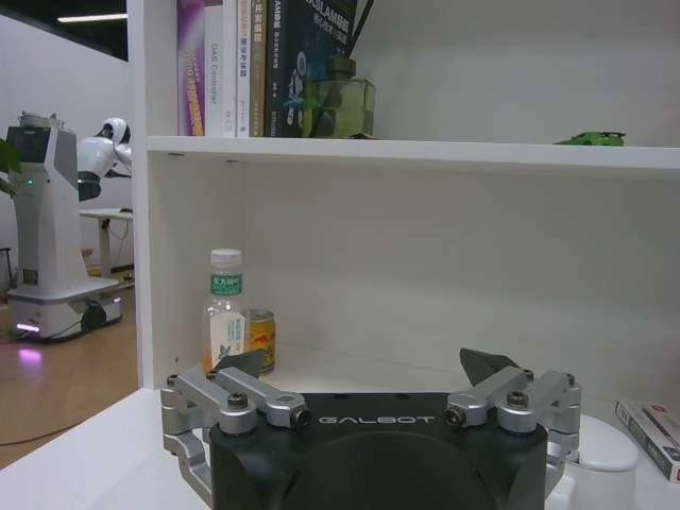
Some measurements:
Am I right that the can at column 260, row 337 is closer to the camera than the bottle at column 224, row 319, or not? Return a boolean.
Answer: False
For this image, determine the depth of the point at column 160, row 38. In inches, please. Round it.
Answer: About 21 inches.
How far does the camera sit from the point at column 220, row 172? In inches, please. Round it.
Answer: About 27 inches.
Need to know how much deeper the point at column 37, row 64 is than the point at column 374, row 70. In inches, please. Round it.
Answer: About 112 inches.
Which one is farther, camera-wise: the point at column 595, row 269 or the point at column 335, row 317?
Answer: The point at column 335, row 317.
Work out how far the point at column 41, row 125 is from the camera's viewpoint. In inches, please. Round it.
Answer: About 93 inches.
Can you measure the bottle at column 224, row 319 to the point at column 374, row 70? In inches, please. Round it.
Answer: About 17 inches.
